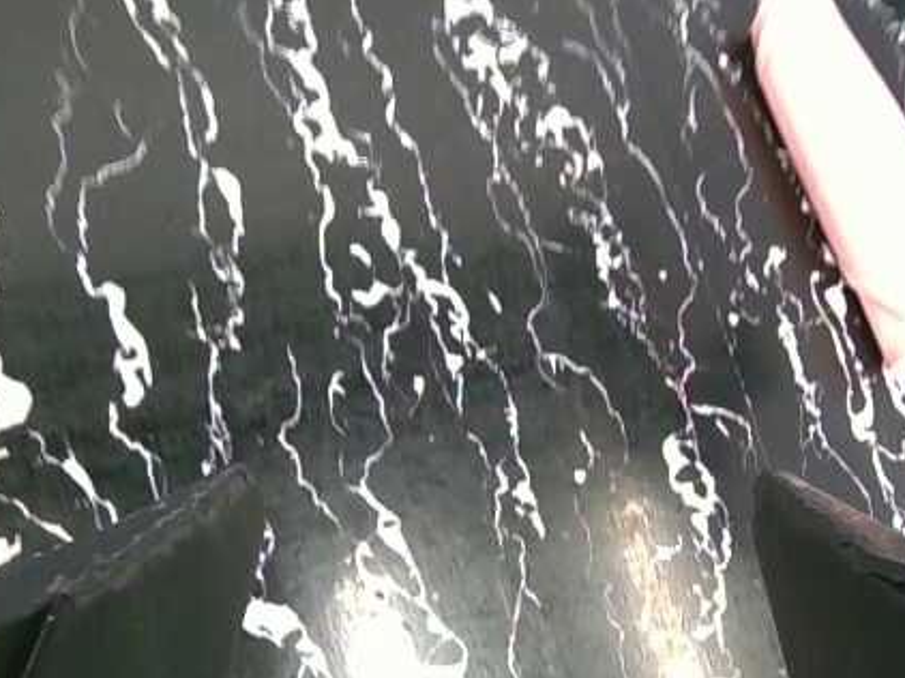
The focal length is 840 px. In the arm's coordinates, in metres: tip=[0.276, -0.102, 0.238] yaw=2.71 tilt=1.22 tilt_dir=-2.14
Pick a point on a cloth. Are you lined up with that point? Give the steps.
Cloth: at (899, 245)
Going straight down, the gripper lands at: (317, 586)
Offset right in the image ≈ 0.305 m
Offset up in the image ≈ 0.202 m
Image right, in the arm's axes = (cos(yaw), sin(yaw)) = (cos(2.71), sin(2.71)) = (-0.908, 0.418)
Image up, in the arm's axes = (-sin(yaw), cos(yaw)) = (-0.418, -0.908)
Move = offset right × image right + offset up × image up = 0.305 × (-0.908, 0.418) + 0.202 × (-0.418, -0.908) = (-0.361, -0.056) m
New position = tip + move = (0.276, -0.102) + (-0.361, -0.056) = (-0.085, -0.158) m
Length of the move = √((-0.361)² + (-0.056)²) = 0.365 m
Lined up (within 0.02 m)? 0.365 ≥ 0.02, so no
